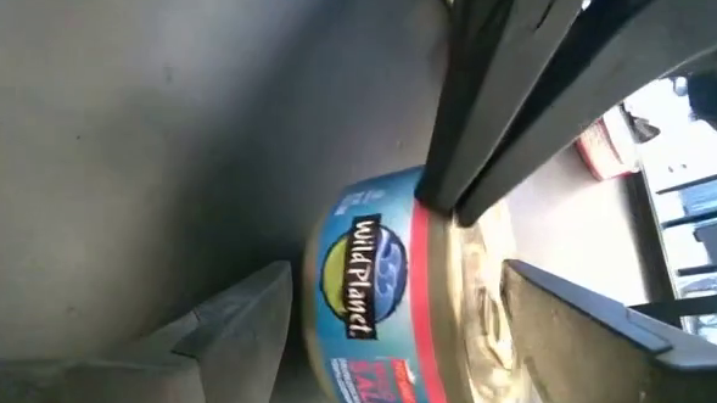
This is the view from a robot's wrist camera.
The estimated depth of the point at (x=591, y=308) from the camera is 7.4 cm.
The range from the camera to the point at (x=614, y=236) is 41.0 cm.
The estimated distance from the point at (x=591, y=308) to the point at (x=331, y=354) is 6.2 cm.
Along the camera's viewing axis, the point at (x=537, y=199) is 32.0 cm out.
